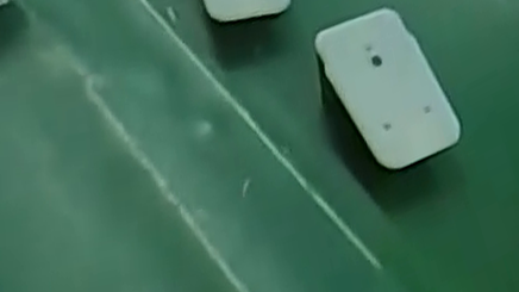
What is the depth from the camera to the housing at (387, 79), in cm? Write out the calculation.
Edges: (350, 19), (425, 158)
Real size parallel to the image plane ≈ 6.7 cm
Size in pixels = √((425 - 350)² + (158 - 19)²) = 158 px
Focal length ≈ 920 px
Depth = focal length × real size / size in pixels = 920 × 6.7 / 158 = 39.0 cm
